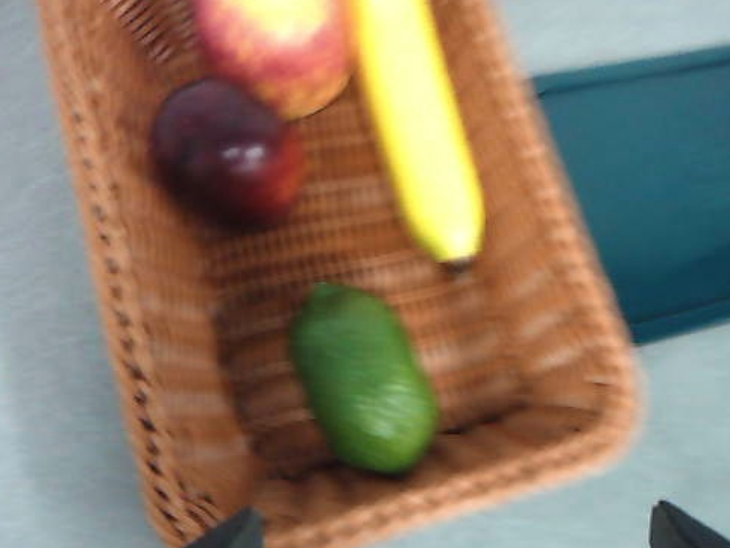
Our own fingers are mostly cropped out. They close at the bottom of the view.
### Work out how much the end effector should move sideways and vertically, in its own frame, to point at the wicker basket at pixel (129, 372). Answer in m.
Left: 0.122 m and down: 0.023 m.

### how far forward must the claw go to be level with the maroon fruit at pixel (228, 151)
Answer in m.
0.183 m.

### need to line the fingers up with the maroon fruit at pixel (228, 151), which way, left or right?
Left.

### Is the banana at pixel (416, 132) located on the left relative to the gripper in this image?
Yes.

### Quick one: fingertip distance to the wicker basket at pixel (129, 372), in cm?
18.2 cm.

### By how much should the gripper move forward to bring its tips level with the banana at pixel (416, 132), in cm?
21.9 cm.

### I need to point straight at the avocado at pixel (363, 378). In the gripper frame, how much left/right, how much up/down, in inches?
Left: 1.5 in and down: 1.2 in.

